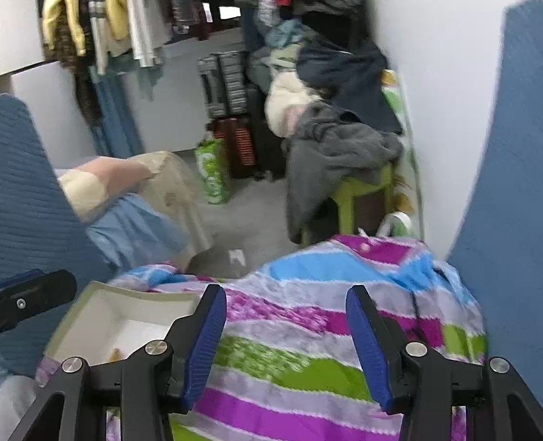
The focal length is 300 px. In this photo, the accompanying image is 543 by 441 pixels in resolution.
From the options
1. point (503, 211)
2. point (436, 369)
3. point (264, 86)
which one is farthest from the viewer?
point (264, 86)

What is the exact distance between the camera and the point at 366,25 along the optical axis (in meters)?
1.337

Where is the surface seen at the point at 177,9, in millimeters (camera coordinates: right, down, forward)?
(-458, -1000, 1092)

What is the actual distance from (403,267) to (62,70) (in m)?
2.838

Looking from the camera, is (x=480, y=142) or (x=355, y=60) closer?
(x=480, y=142)

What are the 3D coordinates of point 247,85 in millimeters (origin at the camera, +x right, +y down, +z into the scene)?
(-143, -789, 1600)

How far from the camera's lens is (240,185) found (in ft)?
6.257

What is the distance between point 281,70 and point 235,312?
137.4 cm

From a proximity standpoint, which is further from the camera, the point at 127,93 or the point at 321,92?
the point at 127,93

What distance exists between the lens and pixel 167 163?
977 mm

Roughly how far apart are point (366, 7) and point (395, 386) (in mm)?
1823

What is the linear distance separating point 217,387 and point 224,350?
67mm

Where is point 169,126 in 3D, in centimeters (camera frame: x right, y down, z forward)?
(-93.4, -84.8, 248.6)

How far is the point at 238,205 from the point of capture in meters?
1.726

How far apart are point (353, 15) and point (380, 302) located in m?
1.523

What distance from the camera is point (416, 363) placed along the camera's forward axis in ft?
0.224

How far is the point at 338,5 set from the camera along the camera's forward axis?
1227 mm

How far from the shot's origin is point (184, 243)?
917mm

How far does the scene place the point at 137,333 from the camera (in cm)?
49.2

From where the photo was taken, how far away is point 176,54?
79.15 inches

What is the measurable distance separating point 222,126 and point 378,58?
1.068 m

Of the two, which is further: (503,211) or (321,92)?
(321,92)

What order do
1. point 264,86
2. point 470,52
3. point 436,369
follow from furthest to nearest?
1. point 264,86
2. point 470,52
3. point 436,369
